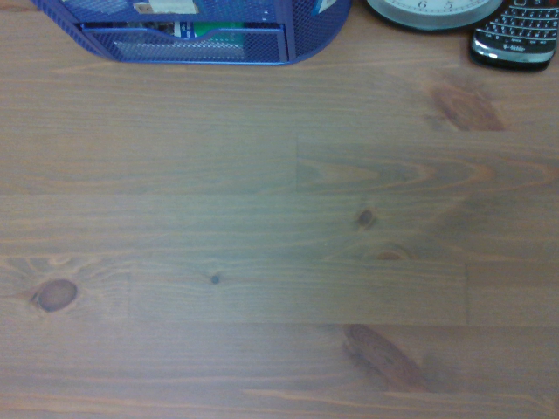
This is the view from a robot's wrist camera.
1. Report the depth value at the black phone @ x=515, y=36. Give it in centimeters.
44.5 centimeters or so.
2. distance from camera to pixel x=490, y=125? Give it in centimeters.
About 45.5 centimeters from the camera.
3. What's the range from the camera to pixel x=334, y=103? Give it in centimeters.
Depth: 46.5 centimeters.
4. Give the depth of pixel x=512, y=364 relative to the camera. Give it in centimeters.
The depth is 42.6 centimeters.
